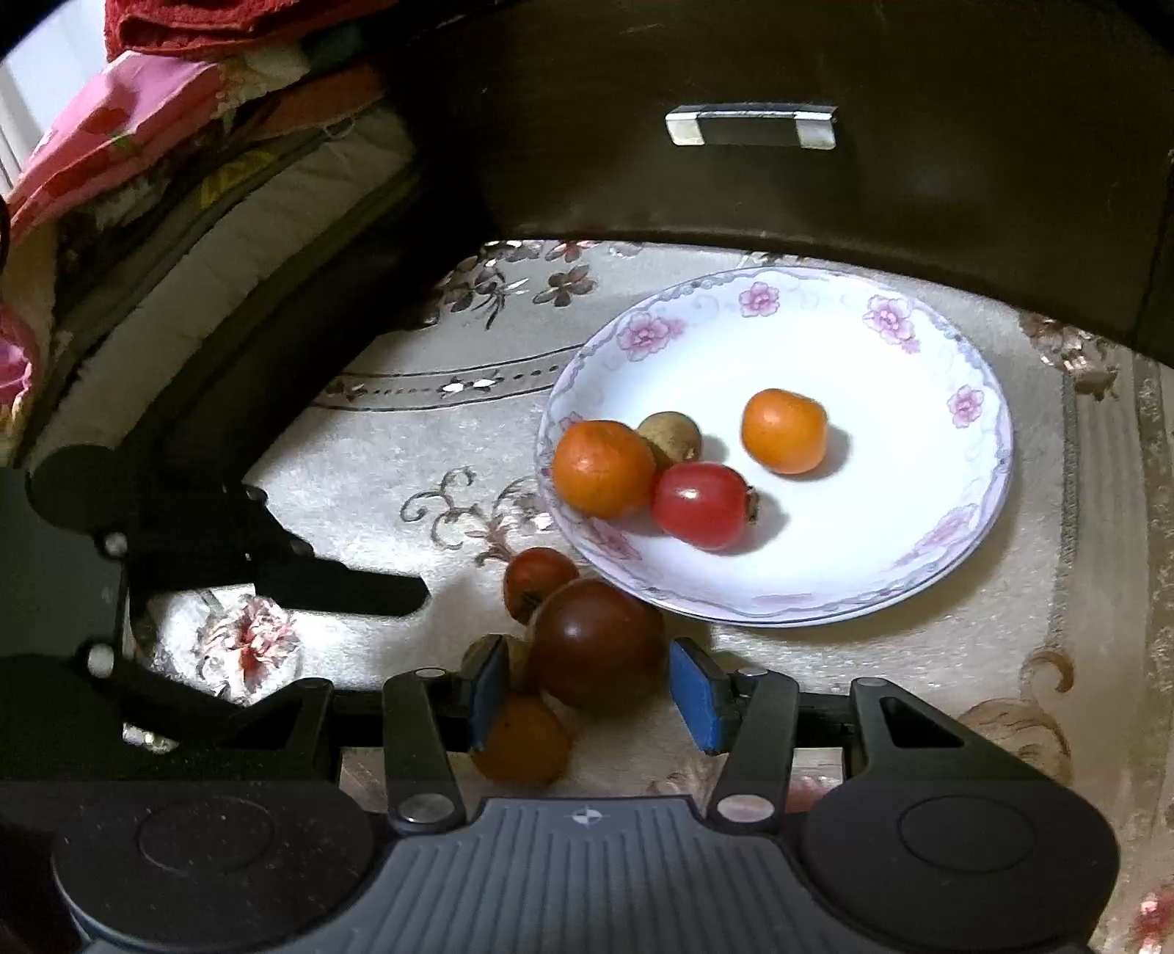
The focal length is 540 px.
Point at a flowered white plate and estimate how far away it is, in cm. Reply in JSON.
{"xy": [907, 492], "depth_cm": 17.2}
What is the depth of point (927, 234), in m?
0.214
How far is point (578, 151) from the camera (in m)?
0.291
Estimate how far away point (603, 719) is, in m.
0.169
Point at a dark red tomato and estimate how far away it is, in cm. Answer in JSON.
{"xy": [703, 501], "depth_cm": 17.2}
